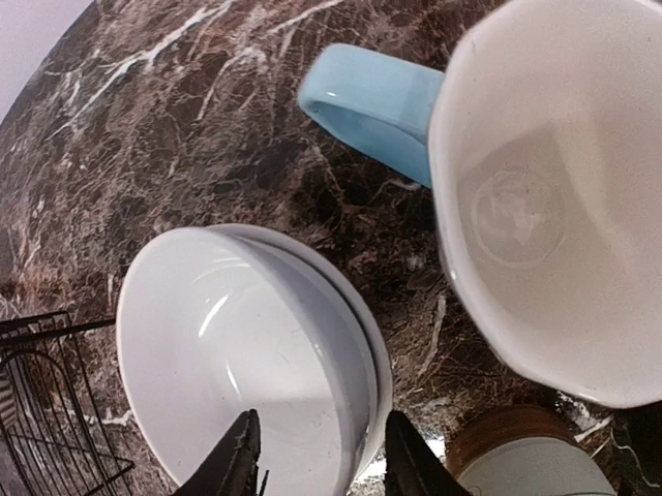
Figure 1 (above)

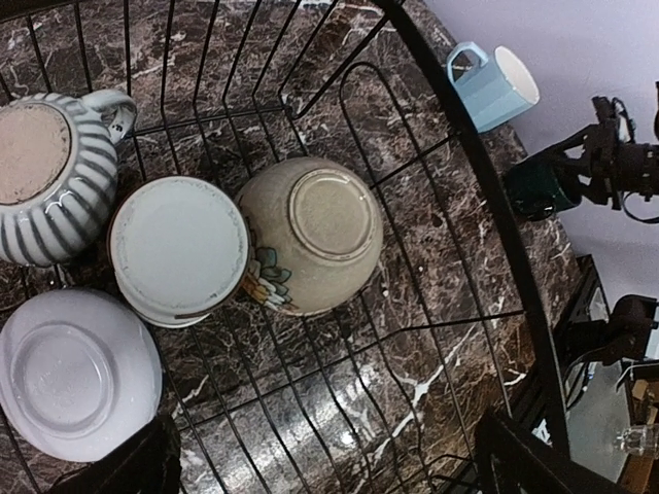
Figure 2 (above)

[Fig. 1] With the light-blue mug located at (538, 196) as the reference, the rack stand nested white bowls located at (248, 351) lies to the left in the picture.
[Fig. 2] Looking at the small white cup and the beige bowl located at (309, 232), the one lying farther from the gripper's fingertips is the beige bowl.
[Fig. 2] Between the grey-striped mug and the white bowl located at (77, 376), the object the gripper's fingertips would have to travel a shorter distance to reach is the white bowl.
